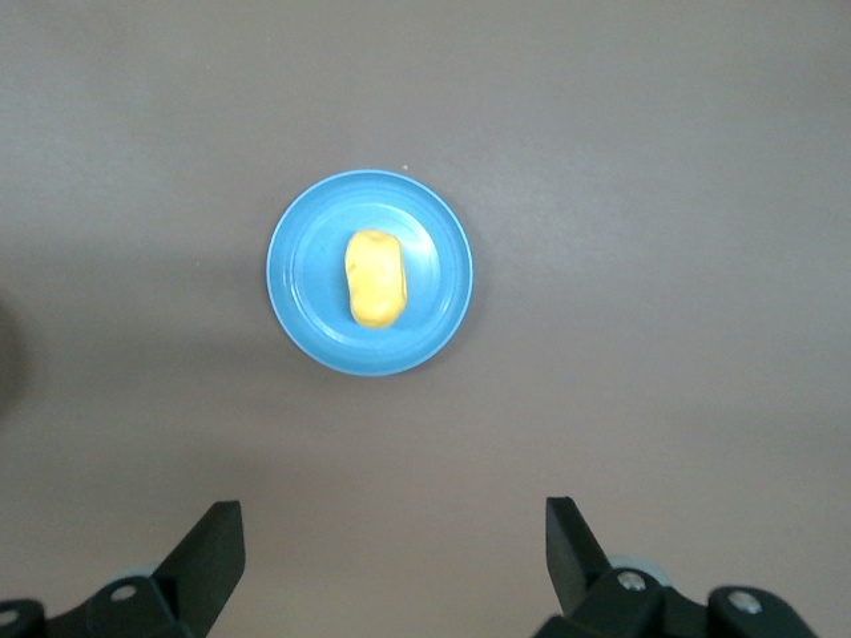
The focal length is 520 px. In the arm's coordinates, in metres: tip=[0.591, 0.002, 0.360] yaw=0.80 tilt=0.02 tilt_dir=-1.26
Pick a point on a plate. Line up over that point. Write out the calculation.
Plate: at (303, 271)
Where the gripper would land: (418, 332)
Gap right in the picture ≈ -0.112 m
Gap up in the picture ≈ 0.062 m
Picture right, in the arm's axes = (cos(yaw), sin(yaw)) = (cos(0.80), sin(0.80)) = (0.697, 0.717)
Picture up, in the arm's axes = (-sin(yaw), cos(yaw)) = (-0.717, 0.697)
Move = gap right × picture right + gap up × picture up = -0.112 × (0.697, 0.717) + 0.062 × (-0.717, 0.697) = (-0.123, -0.037) m
Target = tip + move = (0.591, 0.002) + (-0.123, -0.037) = (0.468, -0.035) m
Length of the move = √((-0.123)² + (-0.037)²) = 0.128 m
Lined up before moving (within 0.02 m)? 0.128 ≥ 0.02, so no
